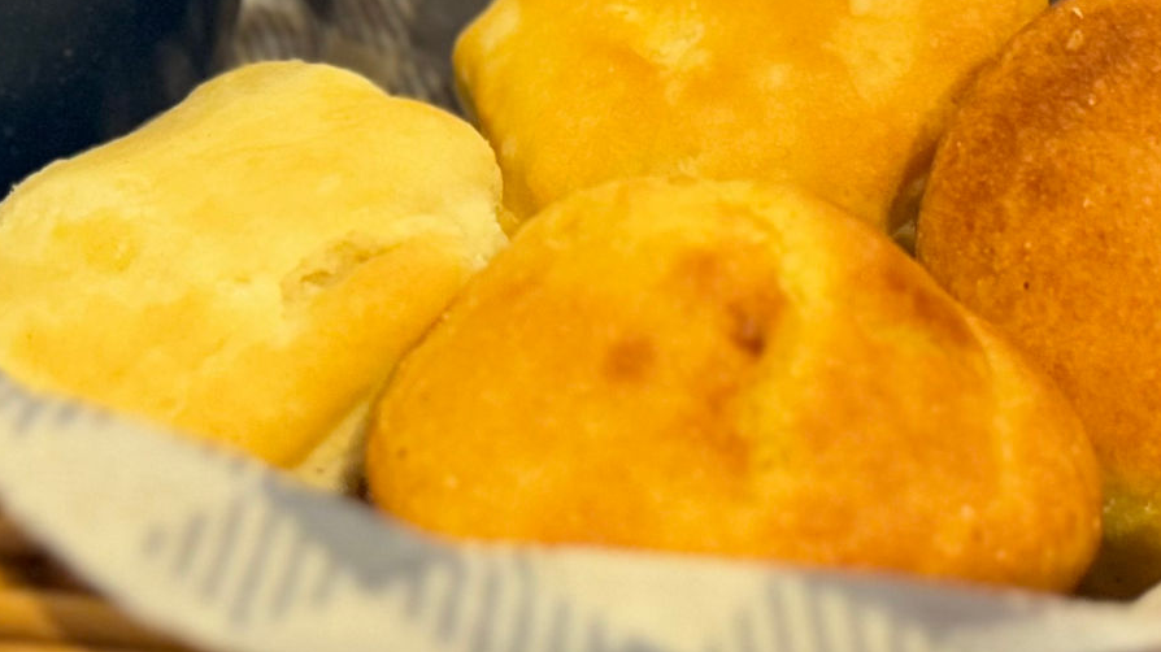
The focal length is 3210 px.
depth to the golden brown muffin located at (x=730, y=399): 11.3 inches
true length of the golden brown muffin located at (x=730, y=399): 2.5 inches
